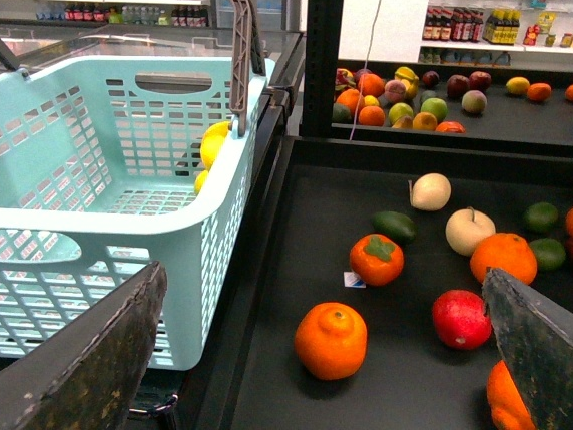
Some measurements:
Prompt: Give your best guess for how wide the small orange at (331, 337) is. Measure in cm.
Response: 8.8 cm

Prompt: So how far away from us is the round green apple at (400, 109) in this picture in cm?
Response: 119.9 cm

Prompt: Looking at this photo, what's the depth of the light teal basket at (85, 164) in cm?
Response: 52.1 cm

